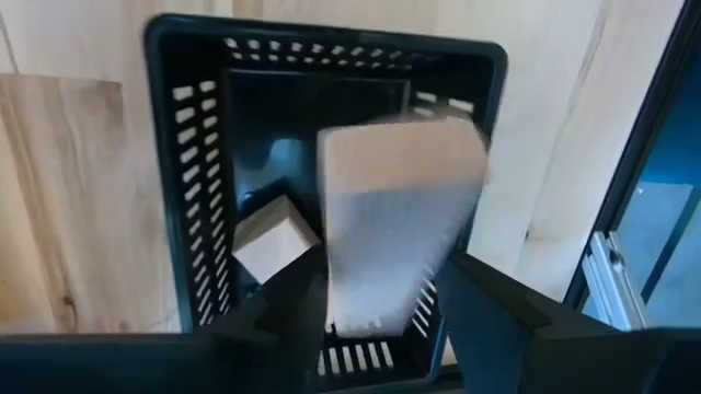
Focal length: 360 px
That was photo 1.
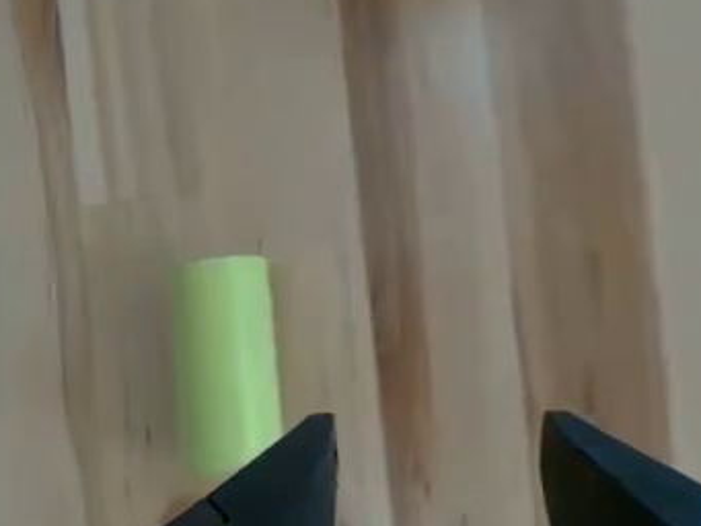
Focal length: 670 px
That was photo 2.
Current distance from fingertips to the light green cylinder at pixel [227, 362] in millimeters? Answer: ~91 millimeters.
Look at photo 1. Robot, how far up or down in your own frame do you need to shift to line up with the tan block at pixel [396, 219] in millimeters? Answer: 25 millimeters up.
